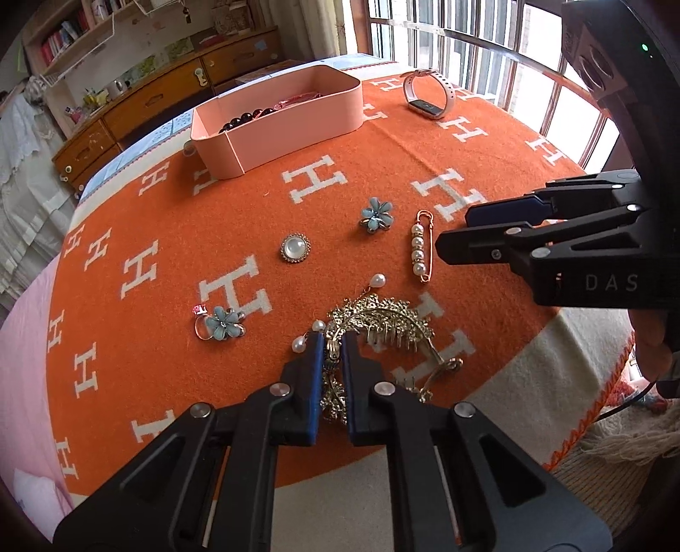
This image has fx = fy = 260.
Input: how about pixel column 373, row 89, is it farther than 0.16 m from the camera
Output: Yes.
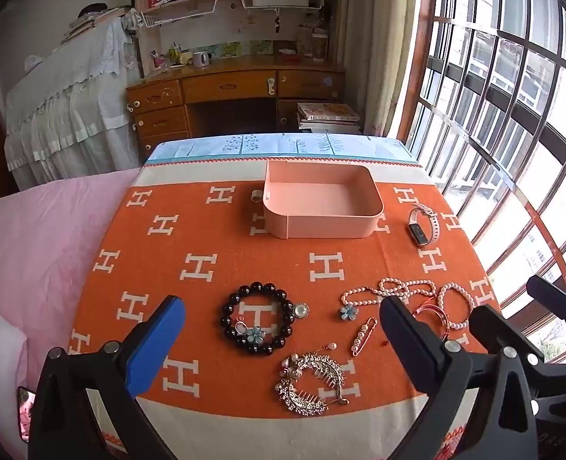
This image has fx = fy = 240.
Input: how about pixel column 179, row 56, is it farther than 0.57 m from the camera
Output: Yes.
